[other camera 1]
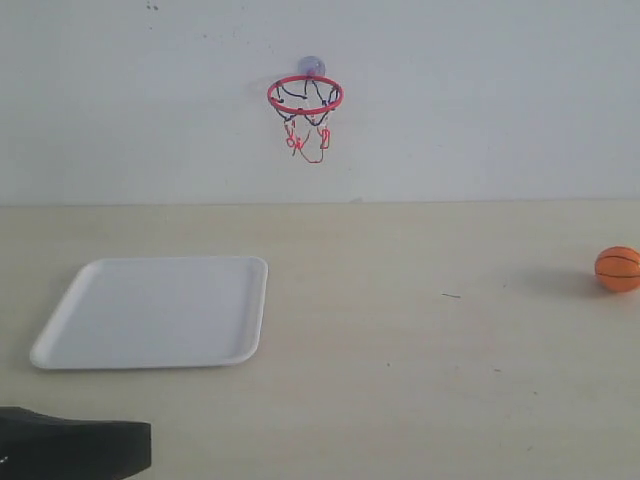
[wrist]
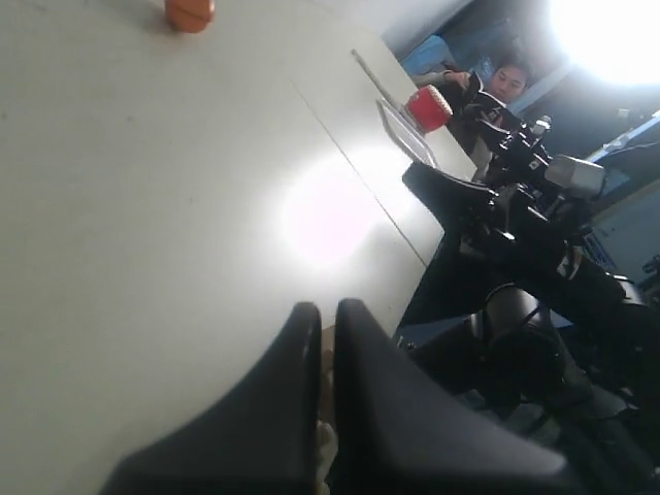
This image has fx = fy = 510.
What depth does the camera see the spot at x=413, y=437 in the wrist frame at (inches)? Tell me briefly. It's 2.4 inches away.
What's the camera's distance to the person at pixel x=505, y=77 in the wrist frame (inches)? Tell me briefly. Looks like 89.8 inches.
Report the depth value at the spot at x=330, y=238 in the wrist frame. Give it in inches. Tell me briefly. Close to 25.5 inches.
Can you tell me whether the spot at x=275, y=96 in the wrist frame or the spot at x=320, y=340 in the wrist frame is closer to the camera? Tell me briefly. The spot at x=320, y=340 in the wrist frame is nearer.
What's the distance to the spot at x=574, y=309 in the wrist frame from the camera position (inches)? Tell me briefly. About 17.6 inches from the camera.
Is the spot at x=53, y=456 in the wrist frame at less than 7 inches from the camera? No.
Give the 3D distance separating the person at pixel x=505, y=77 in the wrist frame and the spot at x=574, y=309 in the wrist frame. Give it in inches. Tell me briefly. They're about 81.0 inches apart.
